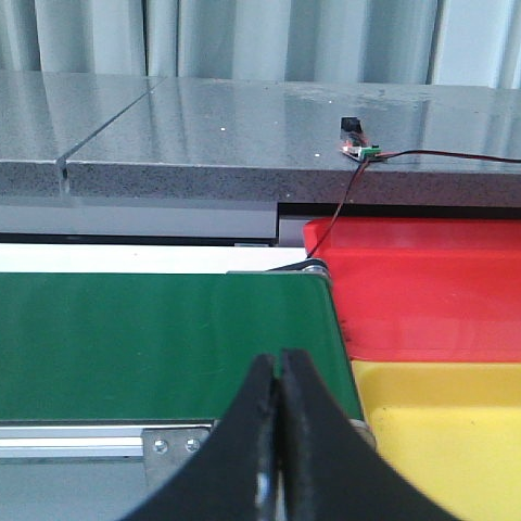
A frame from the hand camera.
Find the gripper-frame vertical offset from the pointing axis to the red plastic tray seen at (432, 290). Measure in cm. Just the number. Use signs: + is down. 15.2
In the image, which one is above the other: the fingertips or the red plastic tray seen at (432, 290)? the red plastic tray seen at (432, 290)
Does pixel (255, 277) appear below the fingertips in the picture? no
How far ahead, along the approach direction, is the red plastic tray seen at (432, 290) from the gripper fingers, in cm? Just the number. 37.9
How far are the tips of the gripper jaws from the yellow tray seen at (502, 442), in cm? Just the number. 28.4
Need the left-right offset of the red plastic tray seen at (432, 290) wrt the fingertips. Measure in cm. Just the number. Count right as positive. 14.8
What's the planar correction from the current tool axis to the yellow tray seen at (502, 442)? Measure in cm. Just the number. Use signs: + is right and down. 14.0, 16.6
